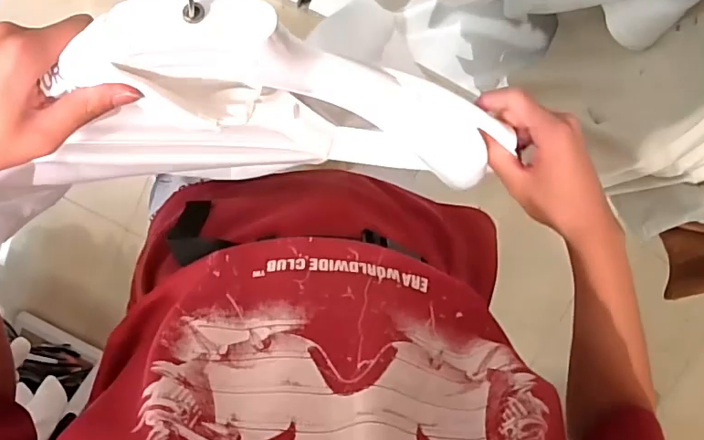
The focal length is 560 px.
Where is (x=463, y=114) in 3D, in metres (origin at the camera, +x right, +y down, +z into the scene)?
(0.081, -0.074, 0.391)

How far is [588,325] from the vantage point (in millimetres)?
412

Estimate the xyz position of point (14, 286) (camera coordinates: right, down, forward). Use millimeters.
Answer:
(-951, 201, 1379)

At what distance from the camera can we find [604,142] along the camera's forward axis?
69.3 cm

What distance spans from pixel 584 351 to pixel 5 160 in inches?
16.94

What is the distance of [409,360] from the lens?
11.89 inches

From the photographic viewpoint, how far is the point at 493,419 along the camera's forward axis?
0.916 feet

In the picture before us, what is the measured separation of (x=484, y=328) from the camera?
14.47 inches

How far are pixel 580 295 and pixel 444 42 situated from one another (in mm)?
963

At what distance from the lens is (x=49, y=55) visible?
0.796ft

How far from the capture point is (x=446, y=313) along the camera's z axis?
36.2 cm

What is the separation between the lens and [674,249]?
2.681 ft

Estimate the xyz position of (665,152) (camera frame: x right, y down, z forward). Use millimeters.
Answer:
(374, -73, 582)

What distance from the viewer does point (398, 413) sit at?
0.870 feet
